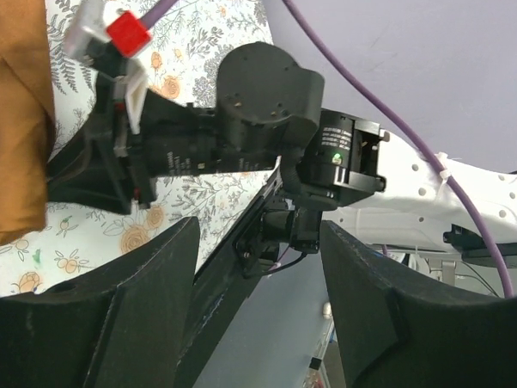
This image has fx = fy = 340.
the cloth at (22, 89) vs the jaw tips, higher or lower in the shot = higher
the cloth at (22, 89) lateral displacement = left 19 cm
